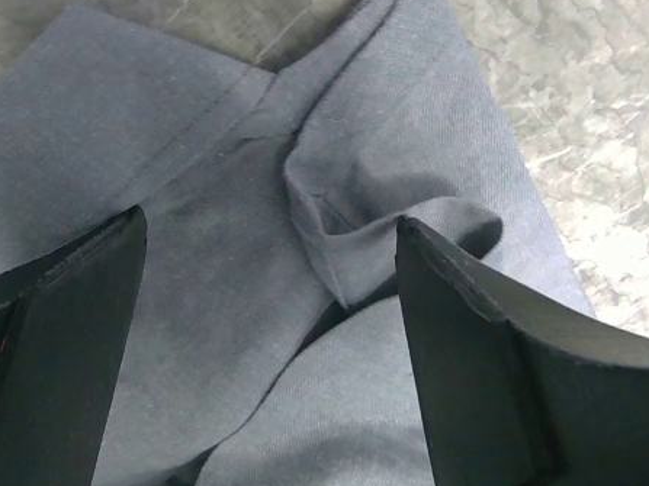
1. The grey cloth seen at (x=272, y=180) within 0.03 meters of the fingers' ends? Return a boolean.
true
